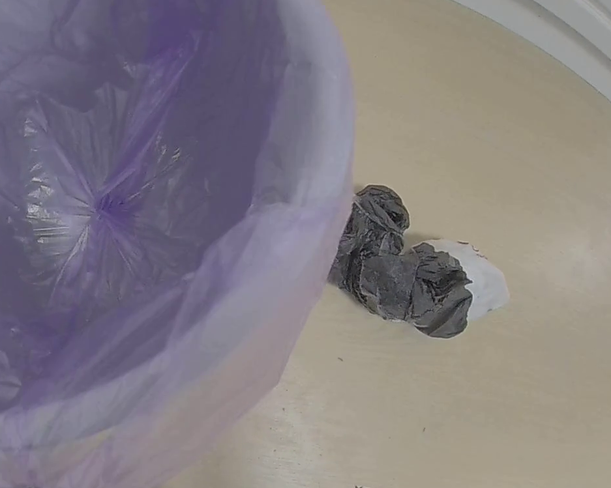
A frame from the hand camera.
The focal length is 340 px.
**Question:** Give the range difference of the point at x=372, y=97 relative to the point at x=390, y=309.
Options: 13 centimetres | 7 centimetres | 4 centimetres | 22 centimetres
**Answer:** 13 centimetres

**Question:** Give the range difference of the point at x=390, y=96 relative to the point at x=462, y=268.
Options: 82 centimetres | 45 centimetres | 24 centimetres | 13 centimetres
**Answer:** 13 centimetres

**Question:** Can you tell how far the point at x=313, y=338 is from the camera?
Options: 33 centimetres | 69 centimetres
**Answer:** 33 centimetres

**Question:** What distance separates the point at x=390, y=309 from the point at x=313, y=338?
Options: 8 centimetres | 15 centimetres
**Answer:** 8 centimetres

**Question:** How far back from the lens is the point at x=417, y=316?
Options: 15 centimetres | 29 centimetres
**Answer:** 29 centimetres

